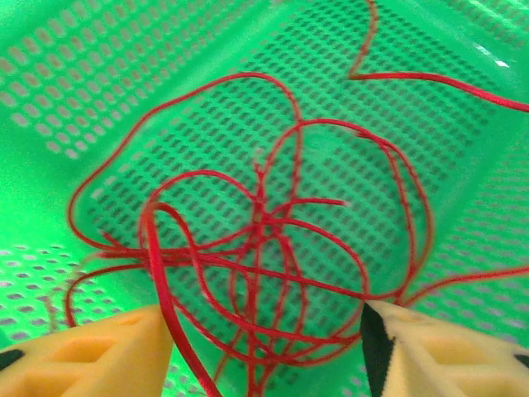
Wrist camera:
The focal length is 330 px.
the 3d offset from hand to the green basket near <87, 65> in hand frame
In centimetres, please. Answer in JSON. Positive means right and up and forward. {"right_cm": -9.7, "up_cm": 6.1, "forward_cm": 11.9}
